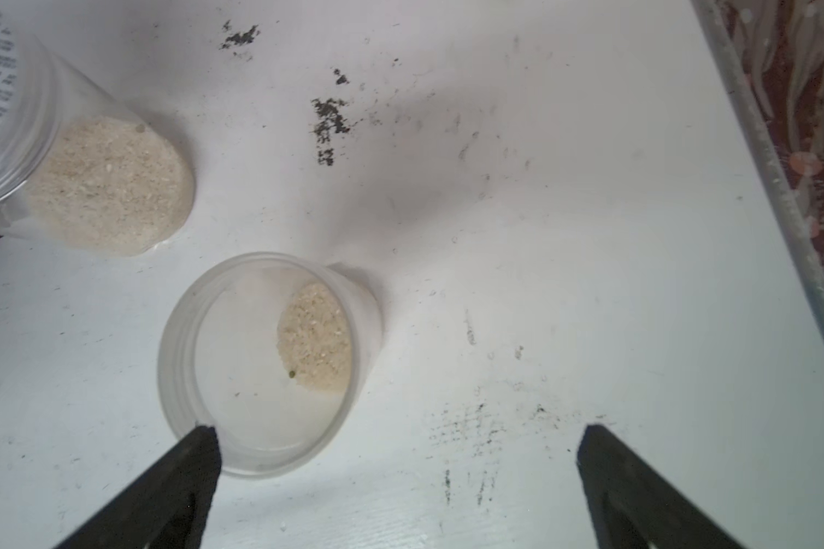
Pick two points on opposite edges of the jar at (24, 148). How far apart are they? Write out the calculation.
Physical size ≈ 7.7 cm
Edges: (8, 234), (44, 47)
Size in pixels = √((44 - 8)² + (234 - 47)²) = 190 px
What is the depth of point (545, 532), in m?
0.217
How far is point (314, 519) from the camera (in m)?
0.218
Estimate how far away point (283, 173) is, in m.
0.252
